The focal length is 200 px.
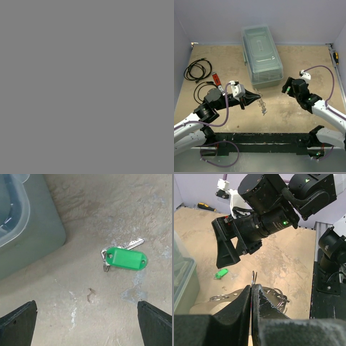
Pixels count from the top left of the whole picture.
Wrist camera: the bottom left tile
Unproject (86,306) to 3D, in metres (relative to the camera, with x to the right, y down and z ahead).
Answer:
(0.000, 0.058, 0.249)

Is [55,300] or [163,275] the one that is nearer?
[163,275]

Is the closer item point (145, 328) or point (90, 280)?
point (145, 328)

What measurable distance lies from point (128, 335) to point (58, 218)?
161 millimetres

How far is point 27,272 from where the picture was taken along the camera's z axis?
28.7 centimetres

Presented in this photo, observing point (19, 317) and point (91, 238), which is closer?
point (19, 317)

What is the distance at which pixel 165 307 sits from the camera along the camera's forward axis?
217mm

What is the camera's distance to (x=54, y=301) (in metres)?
0.266

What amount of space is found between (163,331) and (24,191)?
0.142 metres

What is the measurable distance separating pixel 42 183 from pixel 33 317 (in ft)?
0.629

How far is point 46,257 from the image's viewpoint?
0.279m

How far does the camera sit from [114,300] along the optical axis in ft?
0.779

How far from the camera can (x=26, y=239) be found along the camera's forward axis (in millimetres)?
194

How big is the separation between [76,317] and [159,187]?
0.186 meters

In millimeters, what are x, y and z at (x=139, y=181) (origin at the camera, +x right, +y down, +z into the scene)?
(65, -95, 246)

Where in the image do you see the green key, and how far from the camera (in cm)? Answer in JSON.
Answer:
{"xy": [126, 258], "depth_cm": 23.4}

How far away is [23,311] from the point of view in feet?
0.383

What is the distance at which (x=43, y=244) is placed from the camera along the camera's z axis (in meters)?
0.233
